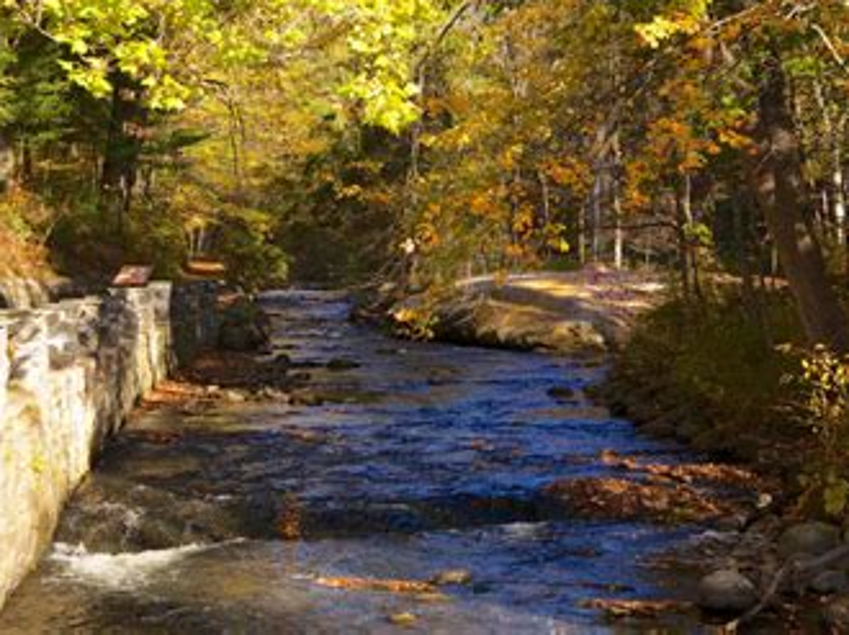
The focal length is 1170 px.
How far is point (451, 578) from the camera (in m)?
10.039
